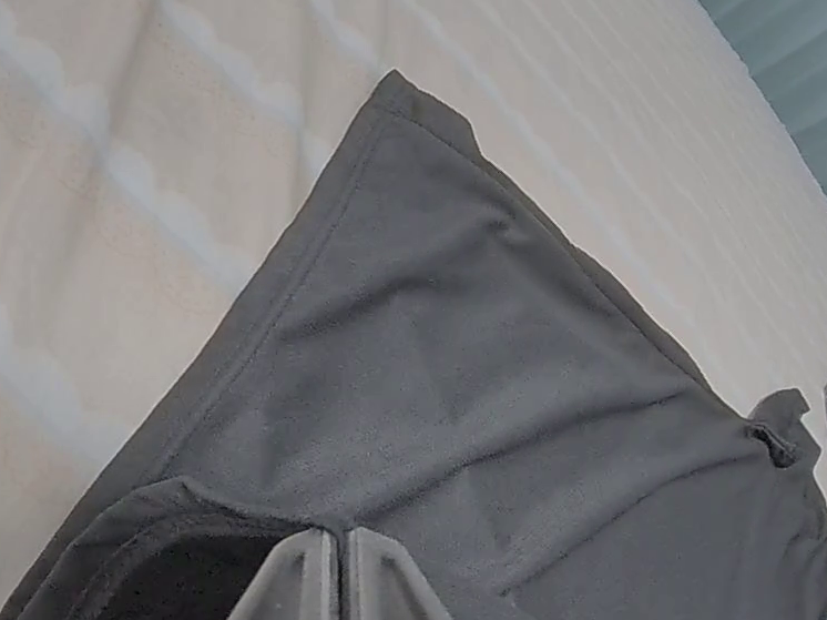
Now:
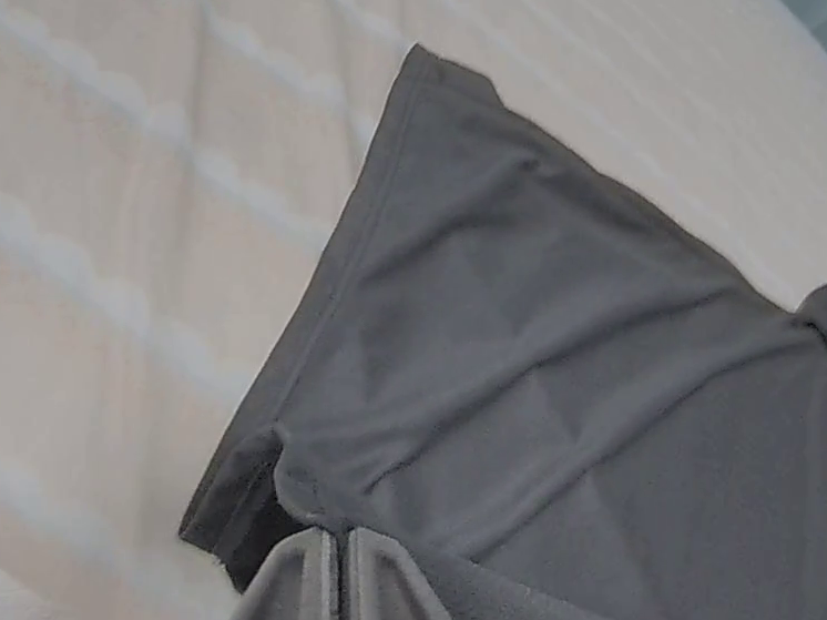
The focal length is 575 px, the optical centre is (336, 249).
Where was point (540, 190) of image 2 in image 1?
[503, 256]
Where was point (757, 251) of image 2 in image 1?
[717, 350]
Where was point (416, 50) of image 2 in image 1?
[392, 77]
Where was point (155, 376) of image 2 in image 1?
[4, 418]
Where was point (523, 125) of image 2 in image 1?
[497, 180]
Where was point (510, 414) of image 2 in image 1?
[432, 516]
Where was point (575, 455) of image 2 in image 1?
[500, 568]
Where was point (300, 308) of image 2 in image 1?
[199, 360]
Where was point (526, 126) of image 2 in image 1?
[499, 181]
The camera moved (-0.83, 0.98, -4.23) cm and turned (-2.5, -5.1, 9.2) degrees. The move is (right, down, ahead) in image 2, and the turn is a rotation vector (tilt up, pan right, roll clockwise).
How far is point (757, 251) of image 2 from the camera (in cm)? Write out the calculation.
Same point in image 1: (717, 350)
Lens distortion: too large to triangulate
Depth by eye ≈ 43.0 cm
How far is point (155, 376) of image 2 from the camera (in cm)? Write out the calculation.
Same point in image 1: (4, 418)
Lens distortion: too large to triangulate
Depth by eye ≈ 20.2 cm
